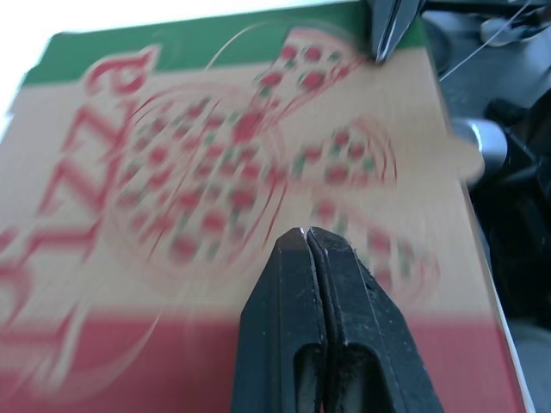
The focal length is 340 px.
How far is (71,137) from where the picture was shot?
17.0 centimetres

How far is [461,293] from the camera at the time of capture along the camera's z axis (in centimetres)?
9.7

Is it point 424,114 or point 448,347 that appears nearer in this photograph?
point 448,347

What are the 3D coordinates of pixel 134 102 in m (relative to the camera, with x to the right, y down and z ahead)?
(-0.072, -0.053, 0.172)

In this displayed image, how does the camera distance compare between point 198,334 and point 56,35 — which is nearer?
point 198,334

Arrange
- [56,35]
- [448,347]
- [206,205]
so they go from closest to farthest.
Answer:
[448,347], [206,205], [56,35]

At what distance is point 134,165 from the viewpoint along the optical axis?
154mm

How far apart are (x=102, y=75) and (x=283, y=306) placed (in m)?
0.180

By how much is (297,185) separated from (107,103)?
116mm

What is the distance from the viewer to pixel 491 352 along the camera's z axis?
89 mm

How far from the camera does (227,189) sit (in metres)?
0.137

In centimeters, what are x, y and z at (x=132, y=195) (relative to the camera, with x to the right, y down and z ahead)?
(-6.3, -0.5, 14.7)

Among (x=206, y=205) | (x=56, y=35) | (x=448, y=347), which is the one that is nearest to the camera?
(x=448, y=347)

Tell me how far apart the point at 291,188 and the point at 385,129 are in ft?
0.148

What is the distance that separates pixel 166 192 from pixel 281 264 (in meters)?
0.087

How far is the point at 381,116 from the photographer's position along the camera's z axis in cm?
13.9

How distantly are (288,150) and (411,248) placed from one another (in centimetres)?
6.3

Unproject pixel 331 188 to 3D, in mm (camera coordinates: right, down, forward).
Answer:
(20, -7, 126)

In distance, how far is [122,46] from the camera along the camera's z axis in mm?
191

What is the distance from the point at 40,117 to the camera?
17.9 cm

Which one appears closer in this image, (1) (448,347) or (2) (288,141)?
(1) (448,347)

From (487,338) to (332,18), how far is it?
0.156m

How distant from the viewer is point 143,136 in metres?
0.161
